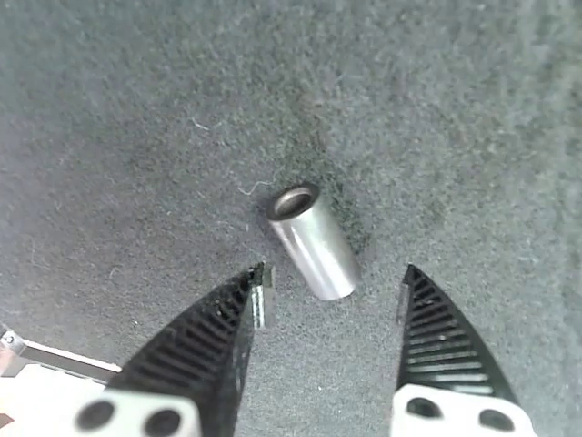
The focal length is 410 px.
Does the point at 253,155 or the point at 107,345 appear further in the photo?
the point at 107,345

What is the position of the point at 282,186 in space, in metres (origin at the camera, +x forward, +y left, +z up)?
(0.139, 0.002, 0.009)

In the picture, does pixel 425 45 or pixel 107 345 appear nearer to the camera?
pixel 425 45

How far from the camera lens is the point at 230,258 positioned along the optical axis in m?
0.16

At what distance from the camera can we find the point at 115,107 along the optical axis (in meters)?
0.13

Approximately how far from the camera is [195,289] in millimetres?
176

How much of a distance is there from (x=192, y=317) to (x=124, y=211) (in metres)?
0.07

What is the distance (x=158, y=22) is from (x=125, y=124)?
0.04 metres

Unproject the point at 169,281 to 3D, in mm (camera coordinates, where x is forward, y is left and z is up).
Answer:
(176, 50, -29)

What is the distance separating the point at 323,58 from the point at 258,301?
7.1 centimetres

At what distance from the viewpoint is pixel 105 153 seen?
14.3 centimetres

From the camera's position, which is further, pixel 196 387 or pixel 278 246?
pixel 278 246

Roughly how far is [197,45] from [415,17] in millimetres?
59

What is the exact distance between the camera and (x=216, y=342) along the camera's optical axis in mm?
98

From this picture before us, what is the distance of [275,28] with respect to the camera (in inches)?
4.35

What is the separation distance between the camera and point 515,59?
0.347 ft

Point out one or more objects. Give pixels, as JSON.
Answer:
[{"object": "grey sleeve", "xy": [314, 242]}]

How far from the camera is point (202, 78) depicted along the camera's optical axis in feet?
0.40
